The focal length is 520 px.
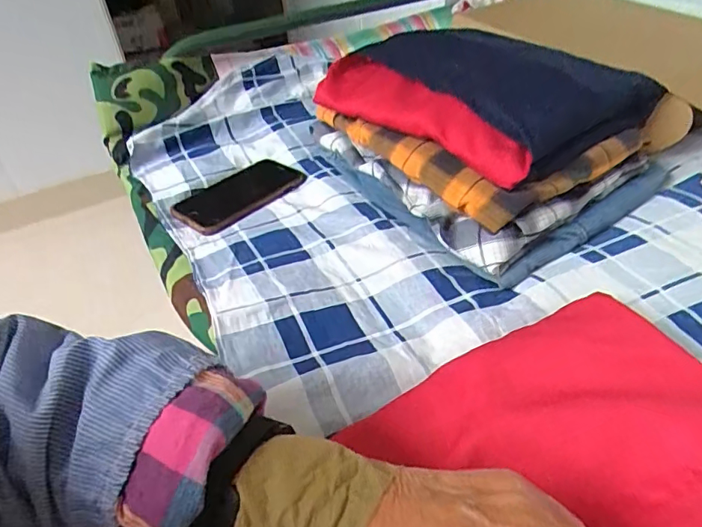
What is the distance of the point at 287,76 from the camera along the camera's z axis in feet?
2.886

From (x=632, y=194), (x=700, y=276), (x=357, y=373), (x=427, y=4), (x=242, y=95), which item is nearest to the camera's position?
(x=357, y=373)

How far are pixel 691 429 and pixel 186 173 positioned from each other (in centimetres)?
63.5

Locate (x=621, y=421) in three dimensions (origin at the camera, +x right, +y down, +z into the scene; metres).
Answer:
(0.161, 0.094, 0.306)

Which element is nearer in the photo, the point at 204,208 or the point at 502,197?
the point at 502,197

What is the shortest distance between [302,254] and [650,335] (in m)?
0.322

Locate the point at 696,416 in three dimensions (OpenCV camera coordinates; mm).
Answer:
(200, 89, 298)

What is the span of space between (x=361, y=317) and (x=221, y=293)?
5.24 inches

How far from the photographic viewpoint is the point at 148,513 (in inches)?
8.39

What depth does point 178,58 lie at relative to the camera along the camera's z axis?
2.766 feet

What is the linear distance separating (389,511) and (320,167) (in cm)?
54.7

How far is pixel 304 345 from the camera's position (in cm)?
43.4

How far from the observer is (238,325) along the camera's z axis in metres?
0.442

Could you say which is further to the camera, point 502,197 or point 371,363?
point 502,197

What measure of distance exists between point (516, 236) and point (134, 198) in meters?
0.497

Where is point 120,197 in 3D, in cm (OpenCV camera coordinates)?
(-74.9, -21.6, 167.8)

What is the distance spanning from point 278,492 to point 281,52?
85.1 centimetres

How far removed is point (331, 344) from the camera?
43.7cm

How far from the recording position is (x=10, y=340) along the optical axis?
26.4cm

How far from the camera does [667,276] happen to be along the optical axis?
47.3 cm

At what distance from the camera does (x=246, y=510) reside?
0.725ft

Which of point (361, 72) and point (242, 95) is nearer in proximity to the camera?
point (361, 72)

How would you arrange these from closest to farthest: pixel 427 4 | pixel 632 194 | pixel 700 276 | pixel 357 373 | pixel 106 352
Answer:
1. pixel 106 352
2. pixel 357 373
3. pixel 700 276
4. pixel 632 194
5. pixel 427 4
